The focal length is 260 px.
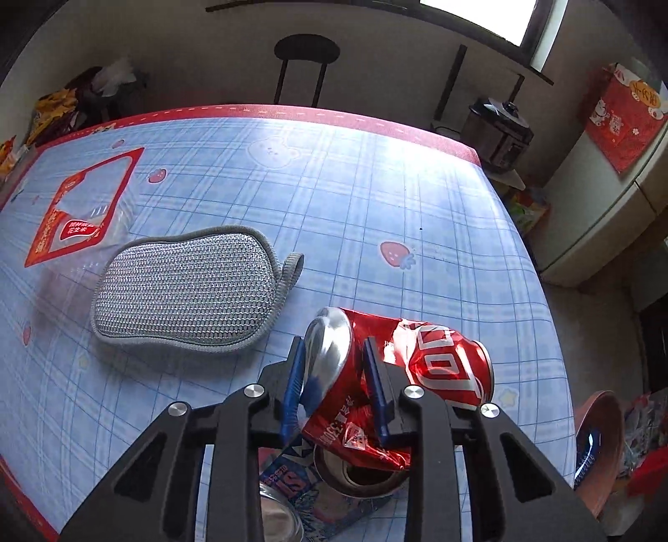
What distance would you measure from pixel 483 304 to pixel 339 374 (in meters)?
0.152

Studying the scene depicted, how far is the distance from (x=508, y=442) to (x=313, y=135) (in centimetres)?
32.7

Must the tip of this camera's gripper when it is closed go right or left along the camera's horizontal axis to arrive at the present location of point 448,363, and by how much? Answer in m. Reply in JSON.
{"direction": "right", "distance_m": 0.058}

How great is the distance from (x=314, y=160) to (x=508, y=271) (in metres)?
0.225

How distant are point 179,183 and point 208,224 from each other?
8.0 cm

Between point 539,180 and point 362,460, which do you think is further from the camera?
point 539,180

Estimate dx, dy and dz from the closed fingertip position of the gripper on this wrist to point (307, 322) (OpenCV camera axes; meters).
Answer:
(-0.018, -0.006, 0.042)

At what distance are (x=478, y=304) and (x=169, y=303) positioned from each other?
0.769ft

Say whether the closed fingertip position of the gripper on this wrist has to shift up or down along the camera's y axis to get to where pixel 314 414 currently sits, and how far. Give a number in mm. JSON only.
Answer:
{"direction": "down", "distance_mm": 22}

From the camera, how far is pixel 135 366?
13.9 cm

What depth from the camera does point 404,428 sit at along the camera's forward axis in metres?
0.065

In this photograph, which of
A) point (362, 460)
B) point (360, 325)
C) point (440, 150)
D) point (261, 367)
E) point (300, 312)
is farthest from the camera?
point (440, 150)

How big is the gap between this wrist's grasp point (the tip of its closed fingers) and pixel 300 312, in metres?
0.052

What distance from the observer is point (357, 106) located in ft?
3.294

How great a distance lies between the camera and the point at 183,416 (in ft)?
0.200

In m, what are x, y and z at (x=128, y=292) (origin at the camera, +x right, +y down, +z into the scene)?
(-0.150, 0.011, 0.145)

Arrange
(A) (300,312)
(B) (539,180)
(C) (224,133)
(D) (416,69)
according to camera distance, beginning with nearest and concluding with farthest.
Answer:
1. (A) (300,312)
2. (C) (224,133)
3. (D) (416,69)
4. (B) (539,180)

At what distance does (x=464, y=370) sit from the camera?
112 millimetres

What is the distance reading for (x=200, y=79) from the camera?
794mm

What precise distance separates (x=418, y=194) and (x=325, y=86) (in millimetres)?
1020

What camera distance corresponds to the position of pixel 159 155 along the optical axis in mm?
249

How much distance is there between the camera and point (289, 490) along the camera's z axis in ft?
0.360

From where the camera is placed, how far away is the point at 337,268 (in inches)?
7.64

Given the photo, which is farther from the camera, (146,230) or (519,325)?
(146,230)

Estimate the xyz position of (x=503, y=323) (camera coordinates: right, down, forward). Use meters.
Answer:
(0.141, 0.038, 0.176)

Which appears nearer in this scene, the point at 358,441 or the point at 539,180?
the point at 358,441

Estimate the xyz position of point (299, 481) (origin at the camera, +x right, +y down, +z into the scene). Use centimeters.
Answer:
(-1.9, 11.8, 11.3)
